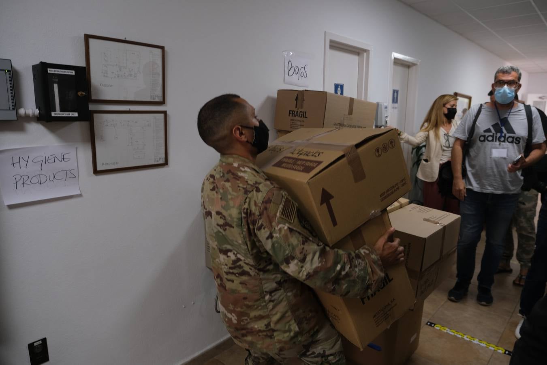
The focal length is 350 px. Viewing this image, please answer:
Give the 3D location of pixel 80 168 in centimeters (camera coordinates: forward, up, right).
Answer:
(149, 6, -81)

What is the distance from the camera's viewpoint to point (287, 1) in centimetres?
226

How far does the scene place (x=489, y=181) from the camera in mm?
2369

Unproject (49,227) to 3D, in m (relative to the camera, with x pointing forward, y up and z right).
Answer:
(1.43, -0.18, -0.91)

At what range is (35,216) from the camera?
4.58ft

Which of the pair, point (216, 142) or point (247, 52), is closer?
point (216, 142)

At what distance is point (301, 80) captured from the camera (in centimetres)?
244

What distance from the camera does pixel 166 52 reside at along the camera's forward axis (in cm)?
170

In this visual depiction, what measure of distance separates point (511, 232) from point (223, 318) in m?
2.88

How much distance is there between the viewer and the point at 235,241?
1.09 meters

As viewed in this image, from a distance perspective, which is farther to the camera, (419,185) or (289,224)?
(419,185)

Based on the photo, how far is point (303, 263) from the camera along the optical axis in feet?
3.31

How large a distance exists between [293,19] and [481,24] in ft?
10.4

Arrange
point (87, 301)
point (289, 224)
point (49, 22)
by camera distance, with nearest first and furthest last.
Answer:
point (289, 224), point (49, 22), point (87, 301)

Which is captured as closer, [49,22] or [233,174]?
[233,174]

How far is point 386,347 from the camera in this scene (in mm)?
1810

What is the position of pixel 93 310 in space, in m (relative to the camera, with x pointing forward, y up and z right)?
(1.60, -0.57, -0.81)

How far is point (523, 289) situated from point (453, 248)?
26.4 inches

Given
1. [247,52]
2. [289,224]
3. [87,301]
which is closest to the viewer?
[289,224]

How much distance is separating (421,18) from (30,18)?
12.2ft

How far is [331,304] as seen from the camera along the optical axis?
1.22m

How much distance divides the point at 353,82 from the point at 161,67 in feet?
6.37

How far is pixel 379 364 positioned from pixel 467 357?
588 mm
